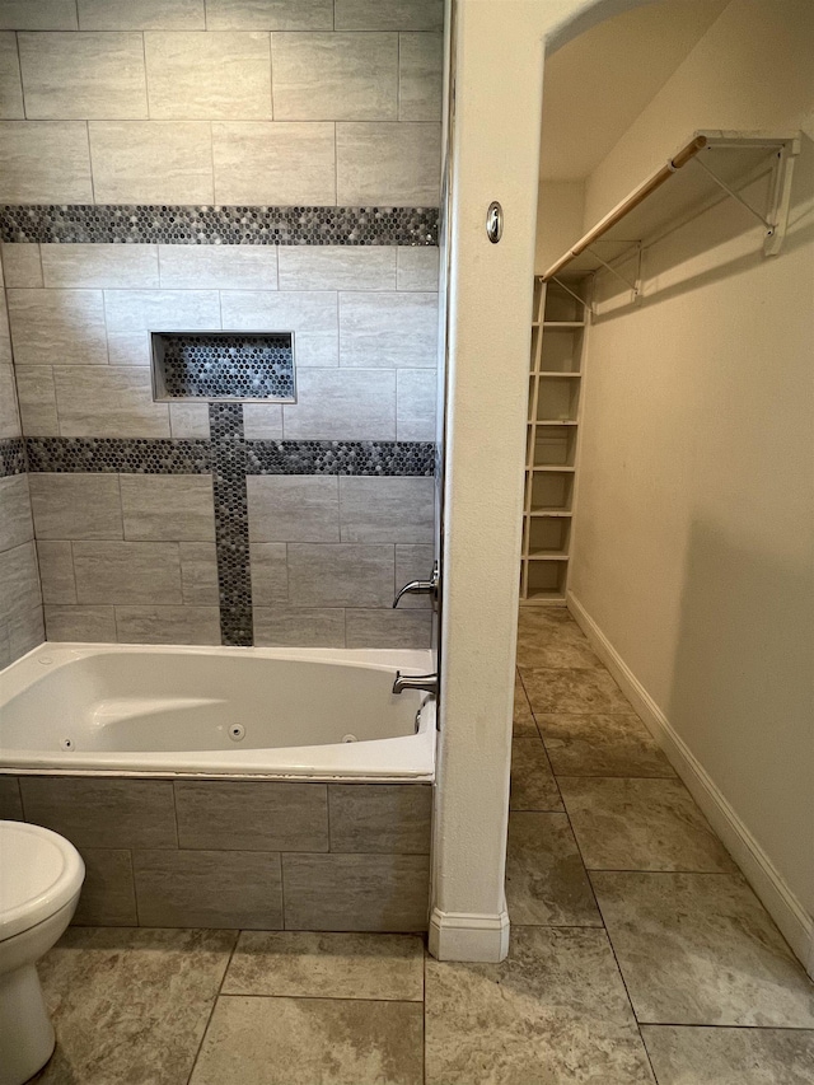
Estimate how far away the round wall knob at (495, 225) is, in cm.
115.9
